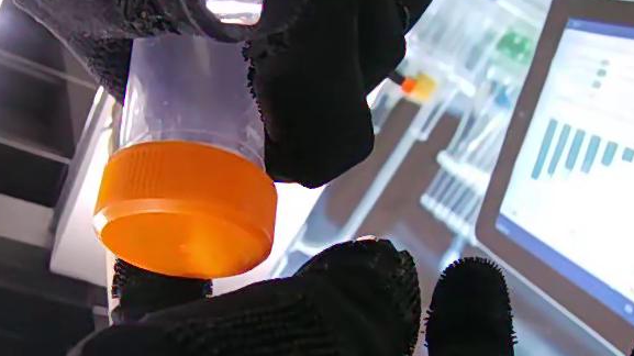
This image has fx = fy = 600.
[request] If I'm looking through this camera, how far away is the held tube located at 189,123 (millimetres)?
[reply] Approximately 120 millimetres
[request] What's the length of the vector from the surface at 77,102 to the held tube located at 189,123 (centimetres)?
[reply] Approximately 460.5 centimetres
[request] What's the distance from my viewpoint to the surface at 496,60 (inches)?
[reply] Approximately 37.2 inches
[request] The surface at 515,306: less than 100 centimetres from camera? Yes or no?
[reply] Yes
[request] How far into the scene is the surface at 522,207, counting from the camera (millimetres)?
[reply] Approximately 800 millimetres
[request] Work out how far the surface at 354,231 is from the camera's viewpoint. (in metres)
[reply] Approximately 1.043 metres
